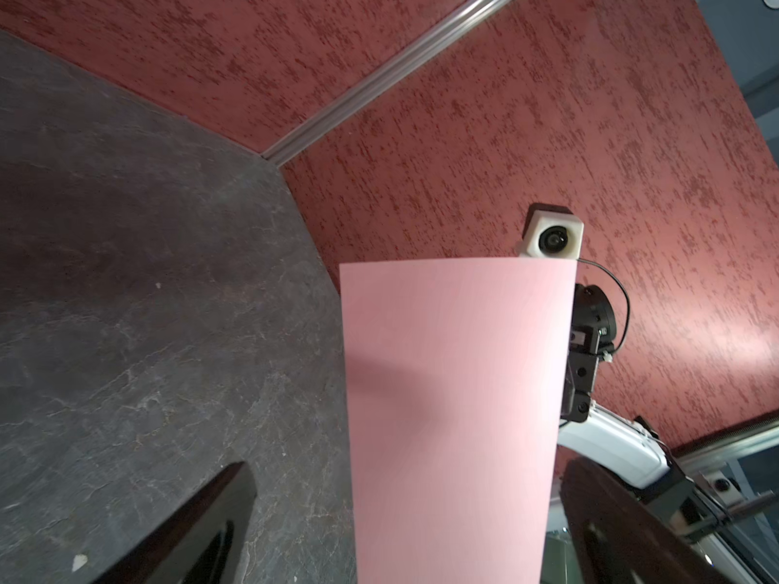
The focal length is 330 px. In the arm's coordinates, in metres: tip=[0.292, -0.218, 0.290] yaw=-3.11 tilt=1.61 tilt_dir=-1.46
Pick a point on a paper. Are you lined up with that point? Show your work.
Paper: at (454, 404)
Spot straight below the gripper: below the image
Offset right in the image ≈ 0.000 m
Offset up in the image ≈ 0.016 m
Image right, in the arm's axes = (cos(yaw), sin(yaw)) = (cos(-3.11), sin(-3.11)) = (-1.000, -0.032)
Image up, in the arm's axes = (-sin(yaw), cos(yaw)) = (0.032, -1.000)
Move = offset right × image right + offset up × image up = 0.000 × (-1.000, -0.032) + 0.016 × (0.032, -1.000) = (0.001, -0.016) m
Target = tip + move = (0.292, -0.218) + (0.001, -0.016) = (0.293, -0.234) m
Distance to move = √(0.001² + (-0.016)²) = 0.016 m
Lined up (within 0.02 m)? 0.016 < 0.02, so yes
